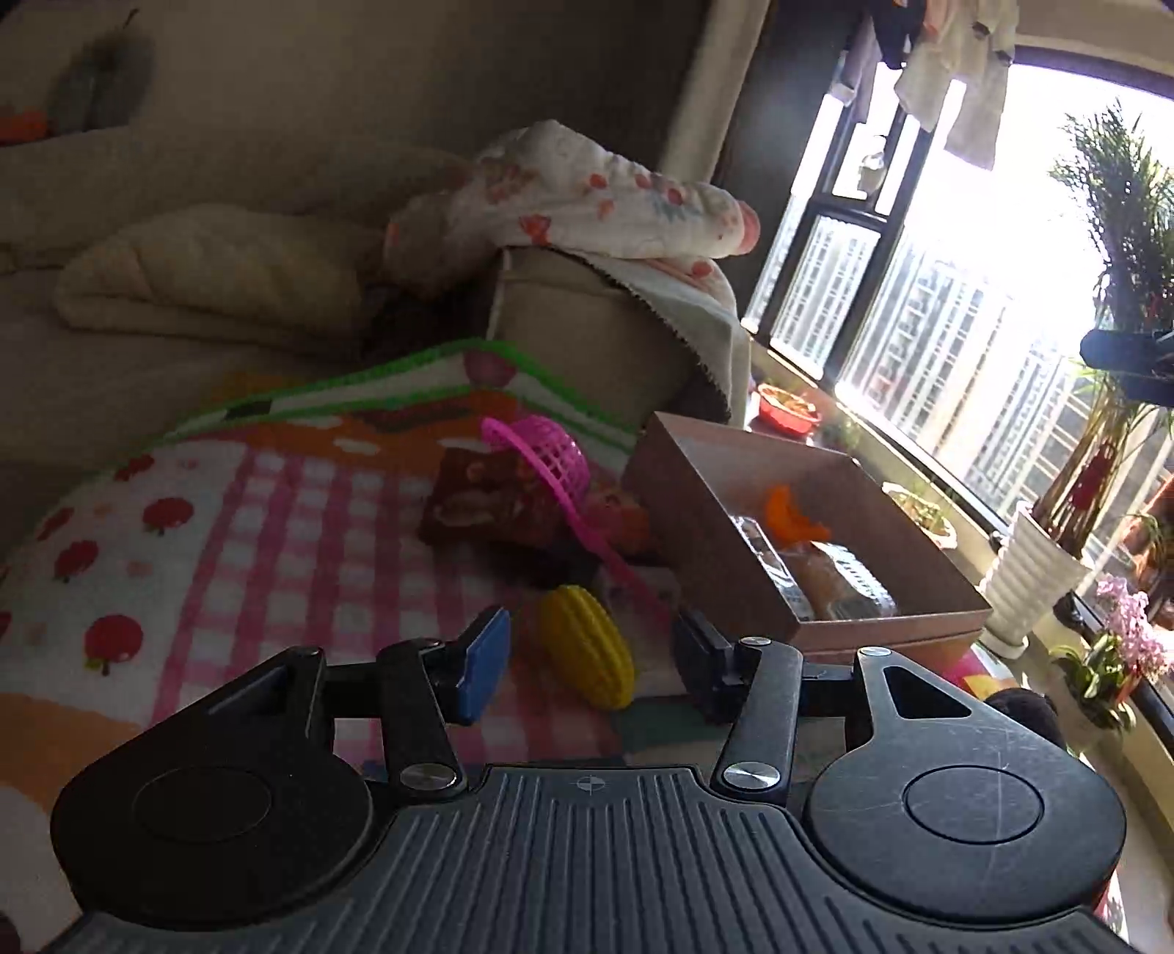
**Which way, up or down in the image, would the long handle have to slide to end up at the yellow ribbed toy corn cob?**
down

**Across the image, toward the dark red snack packet, which way does the open pinkish-brown cardboard box at x=705, y=544 need to go? Left or right?**
left

**With fingers that open to 80mm, is the yellow ribbed toy corn cob too wide for the gripper to close around it? Yes or no?**
no

